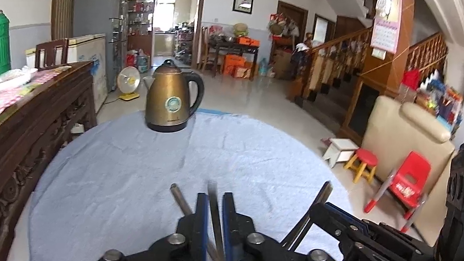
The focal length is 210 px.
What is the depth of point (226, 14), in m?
3.992
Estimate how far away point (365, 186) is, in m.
1.476
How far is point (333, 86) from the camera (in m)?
3.018
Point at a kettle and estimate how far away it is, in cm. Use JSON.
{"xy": [168, 110], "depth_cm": 64.2}
